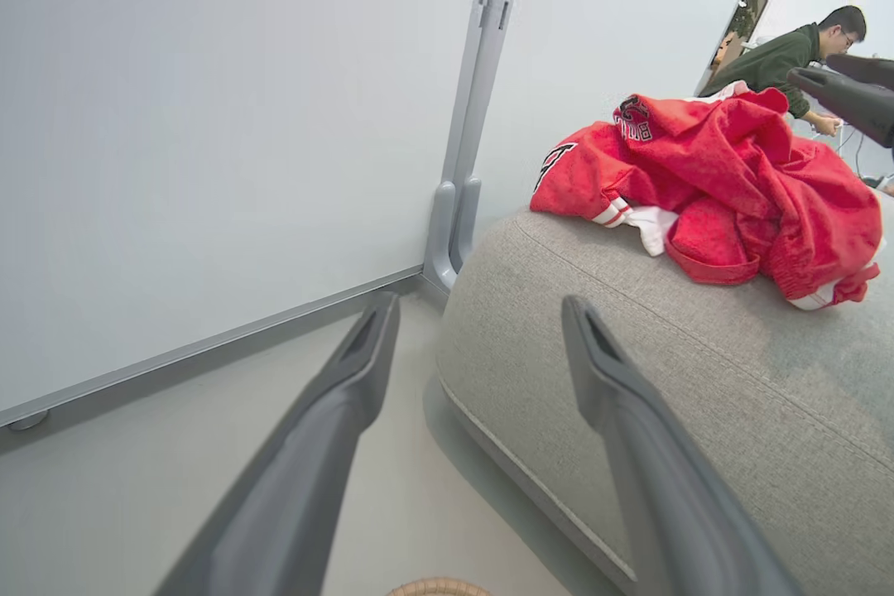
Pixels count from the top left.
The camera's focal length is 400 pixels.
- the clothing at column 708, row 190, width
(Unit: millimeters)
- The clothing at column 708, row 190 has a width of 156 mm.
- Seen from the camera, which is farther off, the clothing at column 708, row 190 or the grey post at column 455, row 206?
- Of the clothing at column 708, row 190 and the grey post at column 455, row 206, the camera is farther from the grey post.
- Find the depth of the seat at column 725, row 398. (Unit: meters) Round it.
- In this image, the depth of the seat at column 725, row 398 is roughly 0.28 m.
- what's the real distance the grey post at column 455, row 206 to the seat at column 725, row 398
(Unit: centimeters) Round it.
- Measured point to point, the grey post at column 455, row 206 and the seat at column 725, row 398 are 54 cm apart.
